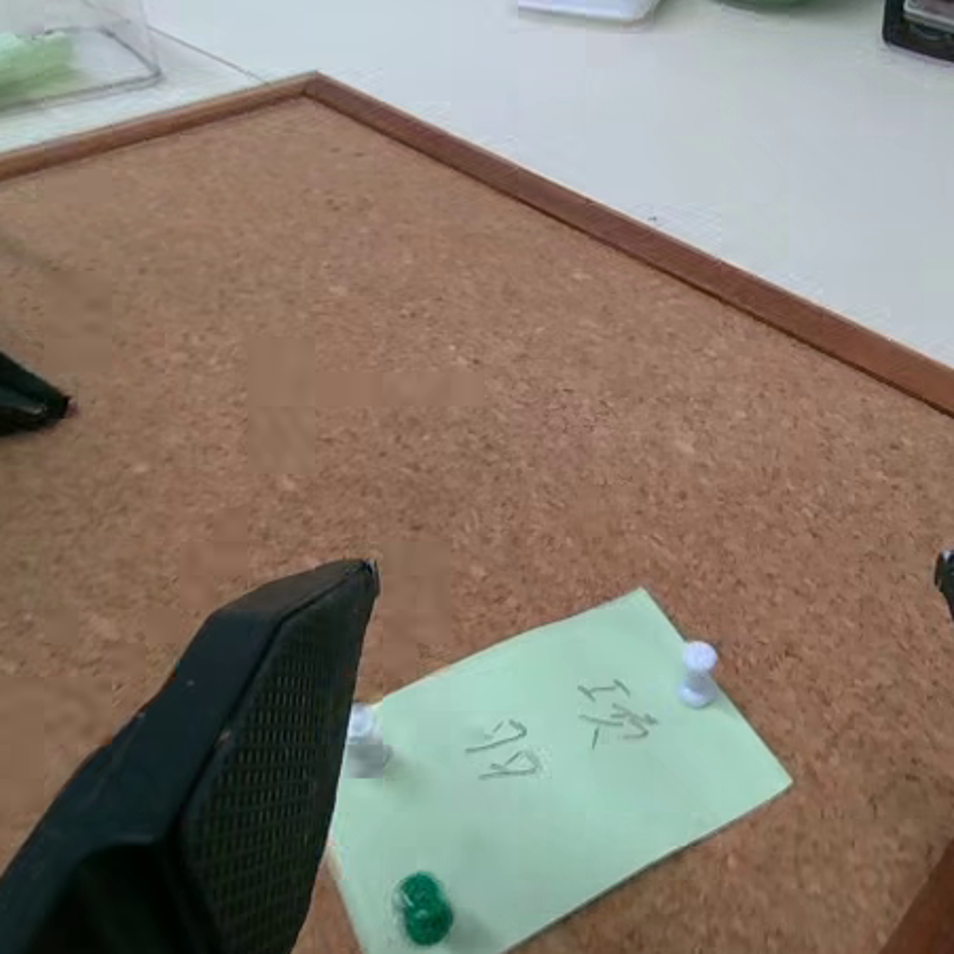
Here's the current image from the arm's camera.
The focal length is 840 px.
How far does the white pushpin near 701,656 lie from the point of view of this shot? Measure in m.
0.153 meters
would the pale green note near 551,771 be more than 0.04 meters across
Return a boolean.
True
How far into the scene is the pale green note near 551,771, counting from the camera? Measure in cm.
14.6 centimeters
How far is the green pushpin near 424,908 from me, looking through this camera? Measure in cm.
12.1 centimeters
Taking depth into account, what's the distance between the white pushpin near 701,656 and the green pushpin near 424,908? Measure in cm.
6.3 centimeters
